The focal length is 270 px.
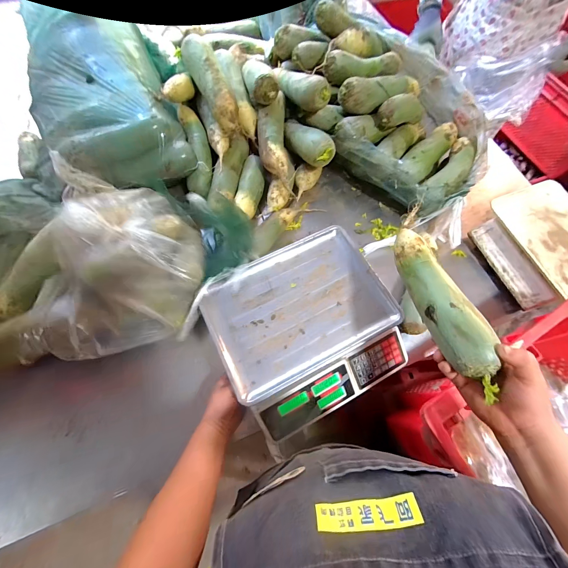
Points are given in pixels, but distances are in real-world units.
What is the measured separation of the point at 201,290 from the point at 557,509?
1.780 feet

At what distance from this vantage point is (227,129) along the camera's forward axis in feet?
2.015

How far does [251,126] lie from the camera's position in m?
0.685

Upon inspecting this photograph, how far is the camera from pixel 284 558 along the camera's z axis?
0.631 feet

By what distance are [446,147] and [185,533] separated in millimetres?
941

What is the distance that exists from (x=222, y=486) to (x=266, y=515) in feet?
3.597

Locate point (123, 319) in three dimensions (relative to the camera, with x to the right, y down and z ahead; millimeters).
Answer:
(-288, 63, 477)

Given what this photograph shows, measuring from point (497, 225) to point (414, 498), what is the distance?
679mm

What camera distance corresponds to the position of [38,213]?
1.755ft

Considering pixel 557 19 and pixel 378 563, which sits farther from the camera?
pixel 557 19

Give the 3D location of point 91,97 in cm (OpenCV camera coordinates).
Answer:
(-40.8, -39.6, 56.5)

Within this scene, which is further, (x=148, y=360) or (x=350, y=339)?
(x=148, y=360)

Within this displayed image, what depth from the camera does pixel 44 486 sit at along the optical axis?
472 mm

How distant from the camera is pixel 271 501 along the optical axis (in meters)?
0.234

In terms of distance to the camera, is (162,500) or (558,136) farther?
(558,136)

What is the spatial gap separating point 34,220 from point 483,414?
2.684 ft

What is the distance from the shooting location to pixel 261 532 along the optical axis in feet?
0.692

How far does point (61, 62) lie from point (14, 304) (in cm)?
53.5

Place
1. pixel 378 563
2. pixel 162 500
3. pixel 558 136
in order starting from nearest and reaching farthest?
pixel 378 563
pixel 162 500
pixel 558 136

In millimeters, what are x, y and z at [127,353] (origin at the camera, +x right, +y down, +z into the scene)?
(-351, 155, 598)

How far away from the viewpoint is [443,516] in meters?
0.199

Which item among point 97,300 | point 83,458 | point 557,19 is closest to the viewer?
point 97,300

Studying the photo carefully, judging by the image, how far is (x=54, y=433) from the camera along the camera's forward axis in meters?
0.503
